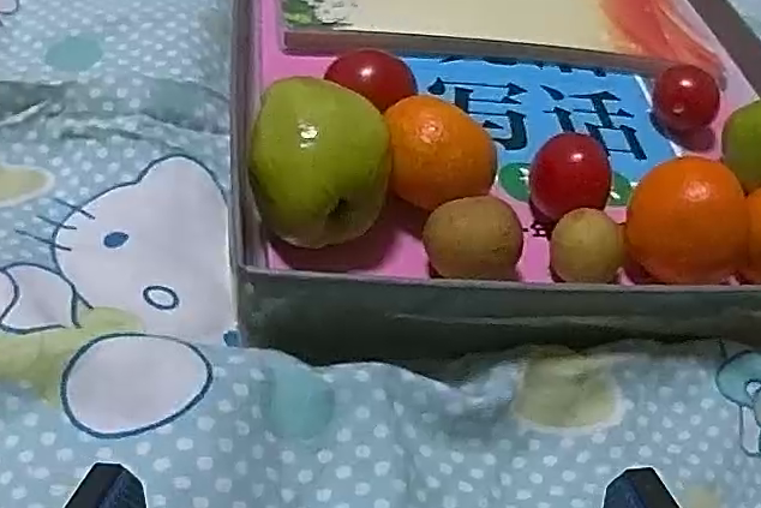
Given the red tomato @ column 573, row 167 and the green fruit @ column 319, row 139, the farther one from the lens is the red tomato.
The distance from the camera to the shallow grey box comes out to 18.2 cm.
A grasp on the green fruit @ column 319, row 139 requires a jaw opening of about 3.8 cm.
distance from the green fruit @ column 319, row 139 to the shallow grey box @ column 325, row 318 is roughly 4.7 cm
